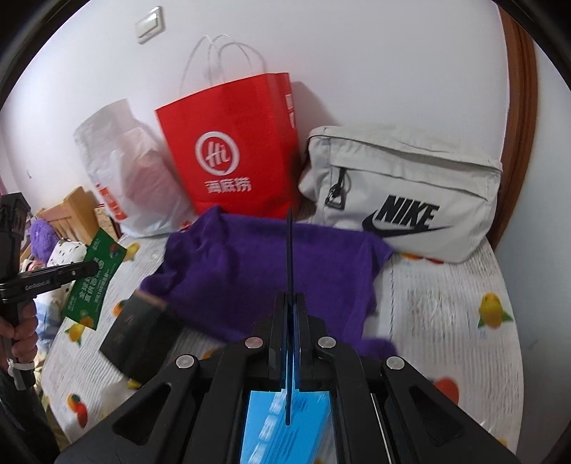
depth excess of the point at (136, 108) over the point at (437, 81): 5.5 in.
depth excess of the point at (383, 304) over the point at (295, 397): 4.6 in.
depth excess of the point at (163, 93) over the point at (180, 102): 3.5 in.
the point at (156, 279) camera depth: 12.5 in.
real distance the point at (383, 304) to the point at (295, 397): 6.9 in.
